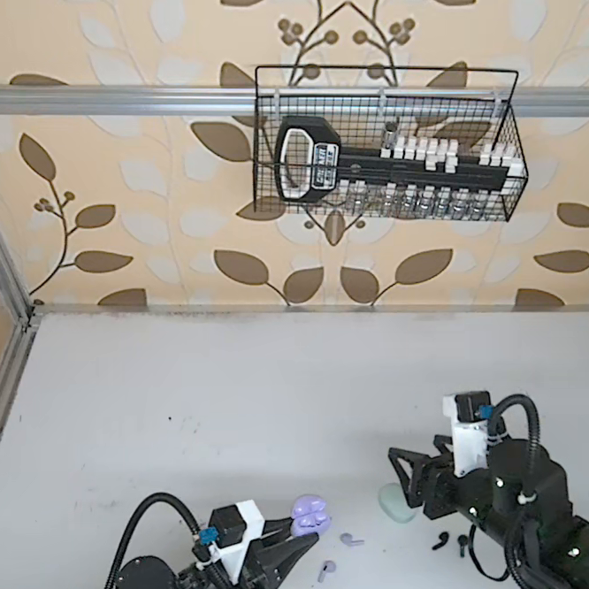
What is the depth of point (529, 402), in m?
0.591
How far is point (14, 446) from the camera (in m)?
1.063
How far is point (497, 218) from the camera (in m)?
0.906
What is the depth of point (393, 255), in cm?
116.9
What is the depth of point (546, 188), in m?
1.061
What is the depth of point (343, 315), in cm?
123.5
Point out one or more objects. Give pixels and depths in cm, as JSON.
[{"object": "black tool in basket", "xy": [312, 164], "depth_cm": 85.4}]
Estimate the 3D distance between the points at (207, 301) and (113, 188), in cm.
27.8
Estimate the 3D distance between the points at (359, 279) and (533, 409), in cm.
67.5
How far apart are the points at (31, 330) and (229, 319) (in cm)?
37.2
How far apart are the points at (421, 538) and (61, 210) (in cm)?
78.8
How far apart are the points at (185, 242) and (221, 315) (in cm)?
15.3
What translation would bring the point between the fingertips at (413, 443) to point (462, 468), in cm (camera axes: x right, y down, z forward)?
3.6, 1.7, -9.6
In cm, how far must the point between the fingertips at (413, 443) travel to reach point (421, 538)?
20.0
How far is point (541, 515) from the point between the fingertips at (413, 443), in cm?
23.0
